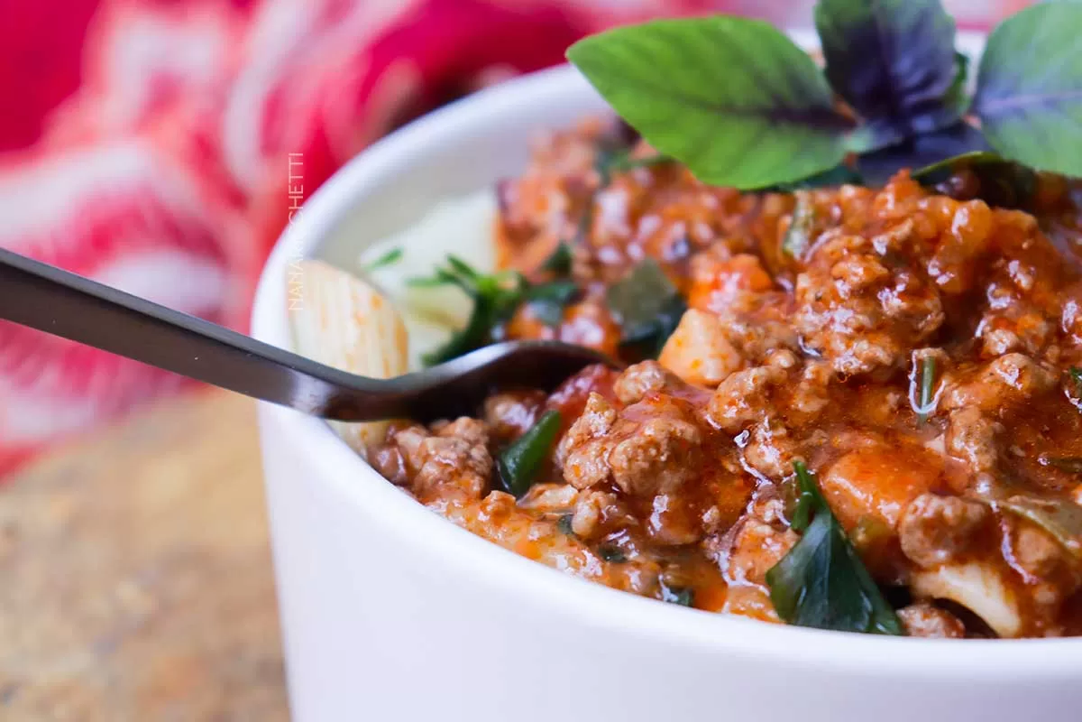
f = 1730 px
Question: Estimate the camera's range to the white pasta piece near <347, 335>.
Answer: 21.5 centimetres

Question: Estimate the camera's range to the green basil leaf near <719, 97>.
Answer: 21.9 centimetres

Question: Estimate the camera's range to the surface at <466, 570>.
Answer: 17.4 centimetres

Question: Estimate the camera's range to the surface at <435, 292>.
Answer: 24.6 centimetres

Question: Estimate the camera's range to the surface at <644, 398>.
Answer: 19.9 centimetres

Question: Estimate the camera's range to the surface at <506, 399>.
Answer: 21.6 centimetres

